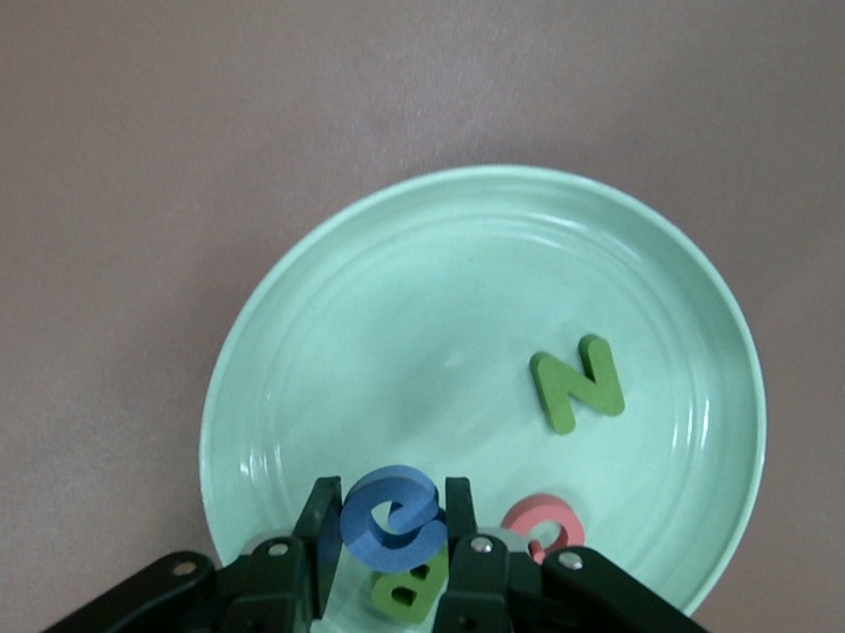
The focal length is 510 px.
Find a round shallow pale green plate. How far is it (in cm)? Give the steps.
Position in the image: (379, 350)
Edges: (224, 348), (763, 405)
Apparent size = sqrt((763 - 224)^2 + (405 - 348)^2) = 542 px
Real size ≈ 18.6 cm
Depth = focal length * real size / apparent size = 510 * 18.6 / 542 = 17.5 cm
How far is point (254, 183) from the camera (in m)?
0.180
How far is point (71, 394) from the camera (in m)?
0.184
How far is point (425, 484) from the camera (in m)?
0.146
